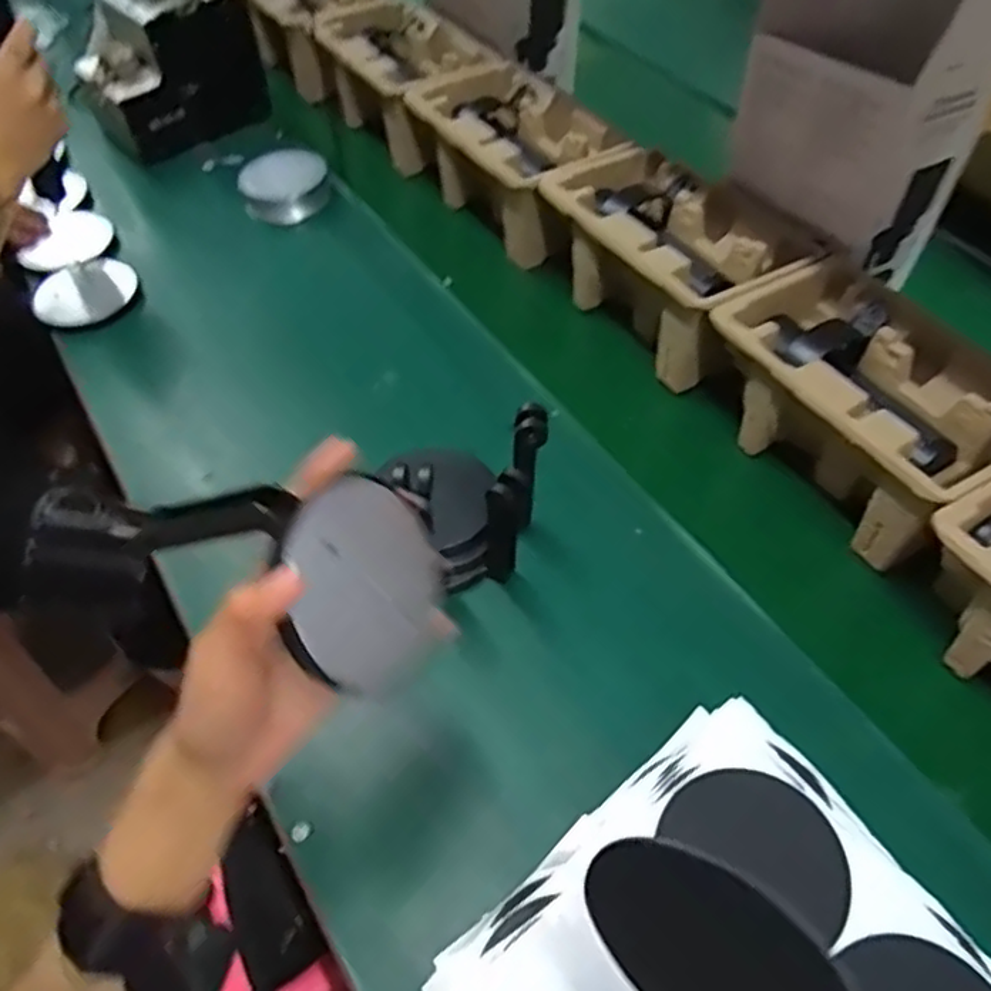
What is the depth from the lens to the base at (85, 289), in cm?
78.8
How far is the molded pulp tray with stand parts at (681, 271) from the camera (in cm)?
73.6
